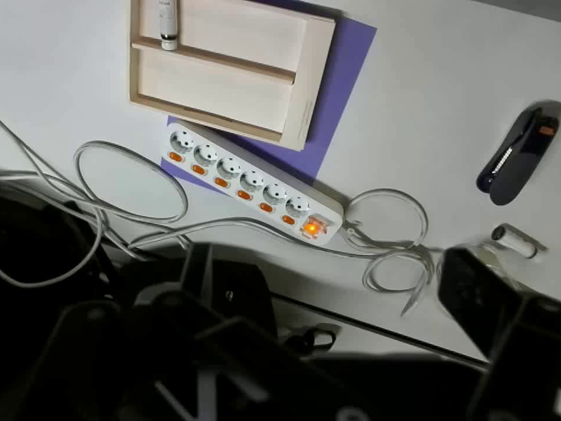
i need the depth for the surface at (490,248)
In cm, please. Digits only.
70.8
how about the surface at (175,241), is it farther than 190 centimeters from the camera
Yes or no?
no
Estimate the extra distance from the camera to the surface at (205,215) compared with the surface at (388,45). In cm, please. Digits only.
20.6
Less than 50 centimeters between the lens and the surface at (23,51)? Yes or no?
no
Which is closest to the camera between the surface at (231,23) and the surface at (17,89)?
surface at (231,23)
